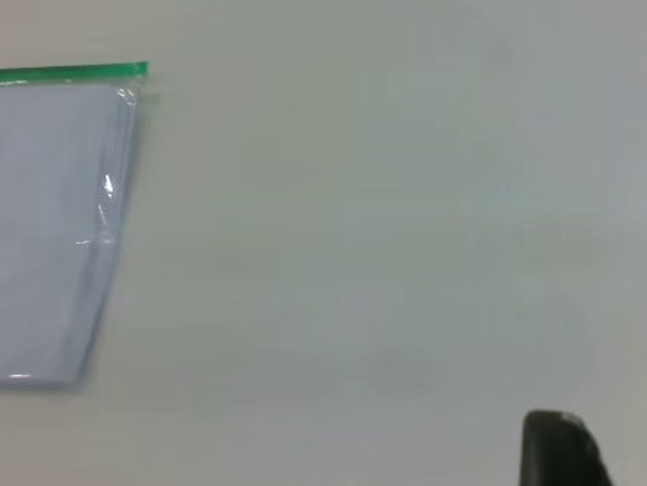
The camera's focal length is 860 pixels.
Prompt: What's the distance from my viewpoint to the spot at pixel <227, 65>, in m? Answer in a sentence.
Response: From the lens, the spot at pixel <227, 65> is about 0.619m away.

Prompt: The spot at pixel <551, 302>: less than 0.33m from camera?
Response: no

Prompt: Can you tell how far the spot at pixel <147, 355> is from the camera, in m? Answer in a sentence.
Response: Seen from the camera, the spot at pixel <147, 355> lies at a depth of 0.507m.

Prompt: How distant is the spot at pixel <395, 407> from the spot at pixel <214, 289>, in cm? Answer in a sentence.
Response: The Euclidean distance from the spot at pixel <214, 289> to the spot at pixel <395, 407> measures 13.2cm.

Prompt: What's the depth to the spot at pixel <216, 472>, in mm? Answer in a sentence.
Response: From where the picture was taken, the spot at pixel <216, 472> is about 472mm away.

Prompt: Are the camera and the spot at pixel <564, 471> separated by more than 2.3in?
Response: yes

